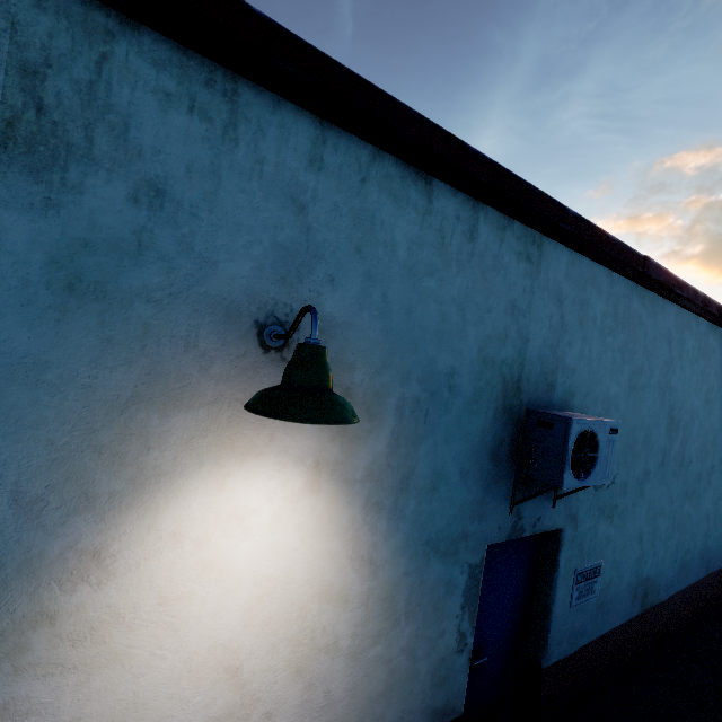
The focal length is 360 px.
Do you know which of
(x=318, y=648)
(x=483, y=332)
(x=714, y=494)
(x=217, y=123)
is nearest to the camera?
(x=217, y=123)

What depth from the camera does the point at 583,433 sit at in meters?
2.98

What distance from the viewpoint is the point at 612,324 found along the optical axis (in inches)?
147

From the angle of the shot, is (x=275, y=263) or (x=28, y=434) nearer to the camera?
(x=28, y=434)

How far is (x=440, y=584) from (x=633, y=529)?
324 centimetres

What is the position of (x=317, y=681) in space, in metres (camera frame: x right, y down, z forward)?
(-0.27, 1.96, 2.21)

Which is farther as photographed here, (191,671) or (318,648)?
(318,648)

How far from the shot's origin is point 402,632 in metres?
2.54

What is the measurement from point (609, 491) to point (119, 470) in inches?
182

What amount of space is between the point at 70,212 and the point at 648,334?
5278 millimetres

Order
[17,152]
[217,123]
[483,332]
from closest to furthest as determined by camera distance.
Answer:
[17,152] → [217,123] → [483,332]

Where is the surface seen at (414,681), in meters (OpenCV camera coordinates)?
(0.39, 2.35, 2.64)

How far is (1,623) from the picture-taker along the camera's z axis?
55.9 inches

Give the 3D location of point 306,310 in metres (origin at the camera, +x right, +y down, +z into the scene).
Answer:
(-0.23, -0.21, 1.54)

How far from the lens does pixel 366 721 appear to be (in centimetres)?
243

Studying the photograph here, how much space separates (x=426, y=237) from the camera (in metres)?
2.38

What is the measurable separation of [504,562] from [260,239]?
348 cm

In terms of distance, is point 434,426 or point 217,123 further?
point 434,426

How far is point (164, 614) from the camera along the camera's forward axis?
1725mm

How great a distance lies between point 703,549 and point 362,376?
7291 mm

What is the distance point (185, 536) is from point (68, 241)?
1.39 metres

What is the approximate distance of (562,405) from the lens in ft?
11.1

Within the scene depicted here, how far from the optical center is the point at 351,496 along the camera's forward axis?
2229 mm
